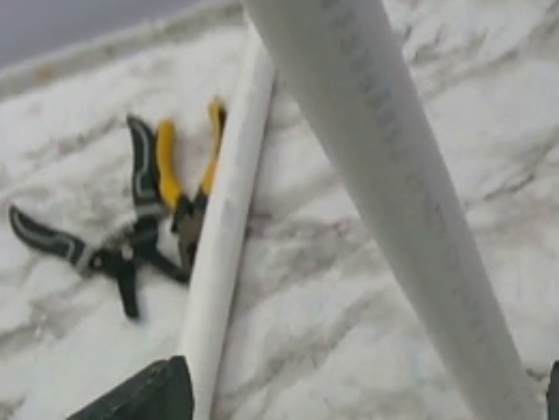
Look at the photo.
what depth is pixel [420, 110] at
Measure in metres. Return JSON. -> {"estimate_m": 0.189}
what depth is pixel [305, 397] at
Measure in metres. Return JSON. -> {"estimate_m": 0.452}
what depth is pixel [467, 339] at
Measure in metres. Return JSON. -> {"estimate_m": 0.247}
